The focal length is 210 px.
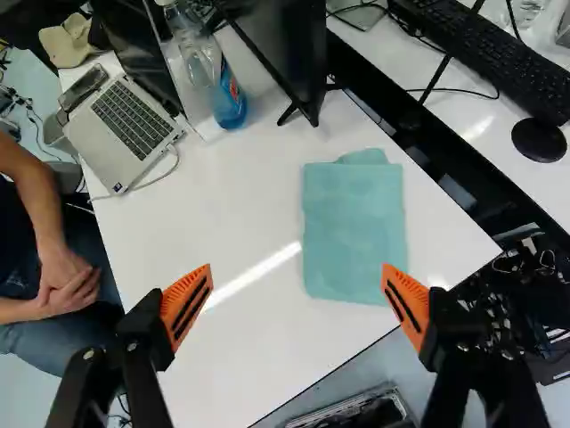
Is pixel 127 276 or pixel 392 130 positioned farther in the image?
pixel 392 130

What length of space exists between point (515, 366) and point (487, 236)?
1.065ft

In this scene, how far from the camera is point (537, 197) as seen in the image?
1.105ft

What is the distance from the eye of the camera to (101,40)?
0.605 metres

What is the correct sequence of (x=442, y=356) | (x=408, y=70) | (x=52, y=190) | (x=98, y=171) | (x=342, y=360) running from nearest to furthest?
(x=442, y=356)
(x=342, y=360)
(x=408, y=70)
(x=98, y=171)
(x=52, y=190)

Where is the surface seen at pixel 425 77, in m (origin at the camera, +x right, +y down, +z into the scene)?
(0.268, -0.295, 0.428)

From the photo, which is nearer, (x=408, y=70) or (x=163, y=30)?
(x=163, y=30)

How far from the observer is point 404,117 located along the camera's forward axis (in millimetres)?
433

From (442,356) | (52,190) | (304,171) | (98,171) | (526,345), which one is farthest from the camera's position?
(526,345)

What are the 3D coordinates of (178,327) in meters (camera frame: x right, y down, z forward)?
(-0.071, 0.065, 0.131)

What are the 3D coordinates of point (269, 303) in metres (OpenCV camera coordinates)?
(-0.041, 0.137, 0.360)

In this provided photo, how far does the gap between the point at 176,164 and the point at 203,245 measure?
20.4 cm

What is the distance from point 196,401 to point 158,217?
1.118 ft

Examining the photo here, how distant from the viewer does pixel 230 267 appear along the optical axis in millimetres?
389

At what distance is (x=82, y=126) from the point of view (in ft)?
1.771

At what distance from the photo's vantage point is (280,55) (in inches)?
14.34

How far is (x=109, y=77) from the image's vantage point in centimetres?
58.6

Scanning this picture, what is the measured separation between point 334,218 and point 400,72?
0.351 m

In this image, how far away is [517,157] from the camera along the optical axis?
359 mm

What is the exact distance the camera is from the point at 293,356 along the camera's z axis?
33.1 centimetres

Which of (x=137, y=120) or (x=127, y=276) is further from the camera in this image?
(x=137, y=120)

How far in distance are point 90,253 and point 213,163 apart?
52.0 cm

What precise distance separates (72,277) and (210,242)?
0.456 meters
